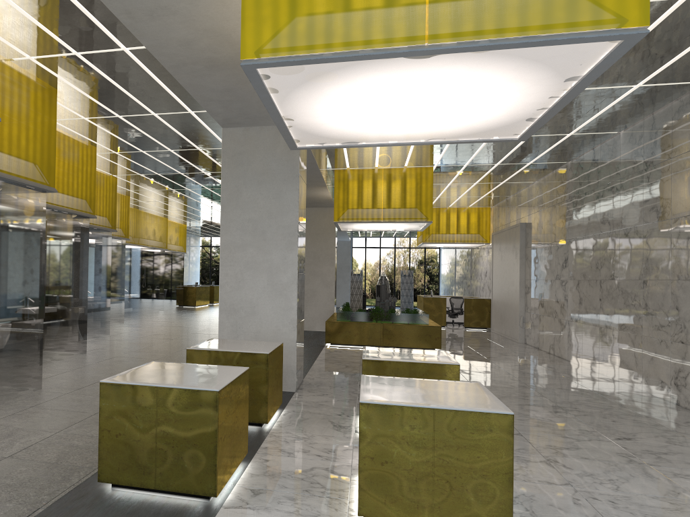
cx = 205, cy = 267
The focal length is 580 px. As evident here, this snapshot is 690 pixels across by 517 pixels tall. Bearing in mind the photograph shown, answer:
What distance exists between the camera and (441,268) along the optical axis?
153 feet

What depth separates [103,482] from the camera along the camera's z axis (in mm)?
5964

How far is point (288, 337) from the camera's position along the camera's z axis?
37.8 ft

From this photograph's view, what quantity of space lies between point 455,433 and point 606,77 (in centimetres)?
841

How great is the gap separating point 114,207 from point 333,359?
9.96 meters

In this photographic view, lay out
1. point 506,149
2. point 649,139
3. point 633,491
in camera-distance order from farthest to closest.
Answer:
point 506,149
point 649,139
point 633,491

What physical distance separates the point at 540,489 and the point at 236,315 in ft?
21.1

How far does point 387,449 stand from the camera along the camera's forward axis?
17.1 ft

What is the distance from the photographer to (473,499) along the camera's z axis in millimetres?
5008

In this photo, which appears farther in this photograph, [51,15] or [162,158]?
[162,158]

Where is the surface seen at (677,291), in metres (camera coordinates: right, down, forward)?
(9.07, 0.47, 11.05)

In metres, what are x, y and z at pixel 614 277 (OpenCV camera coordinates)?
(9.89, 0.25, 13.90)

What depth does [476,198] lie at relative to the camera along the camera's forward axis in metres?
24.8

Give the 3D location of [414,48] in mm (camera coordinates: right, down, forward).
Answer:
(1704, -1777, 4660)

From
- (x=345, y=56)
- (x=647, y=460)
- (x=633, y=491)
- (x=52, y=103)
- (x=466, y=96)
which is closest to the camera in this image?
(x=345, y=56)

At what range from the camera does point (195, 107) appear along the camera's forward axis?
1236 centimetres

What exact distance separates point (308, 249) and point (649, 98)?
14.7m

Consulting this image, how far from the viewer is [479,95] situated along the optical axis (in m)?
5.80

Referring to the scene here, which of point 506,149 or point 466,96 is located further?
point 506,149

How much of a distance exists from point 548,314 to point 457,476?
16.6 meters

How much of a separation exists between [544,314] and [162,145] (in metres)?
13.9

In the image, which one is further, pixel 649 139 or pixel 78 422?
pixel 649 139

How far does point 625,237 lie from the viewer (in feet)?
43.7
